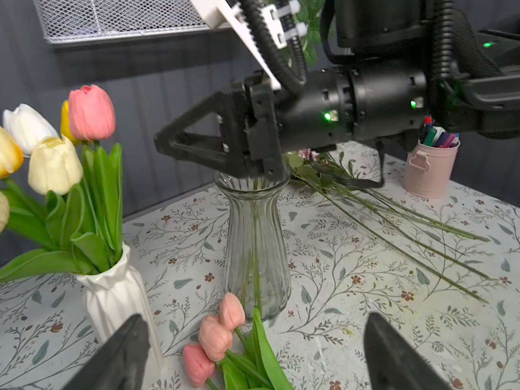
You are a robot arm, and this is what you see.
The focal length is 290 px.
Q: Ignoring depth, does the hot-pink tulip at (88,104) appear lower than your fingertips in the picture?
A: No.
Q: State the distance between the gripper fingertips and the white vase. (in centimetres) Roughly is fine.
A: 25 cm.
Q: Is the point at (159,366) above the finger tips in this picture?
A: No.
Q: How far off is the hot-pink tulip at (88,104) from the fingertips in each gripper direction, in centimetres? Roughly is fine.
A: 13 cm to the left, 2 cm up, 16 cm forward.
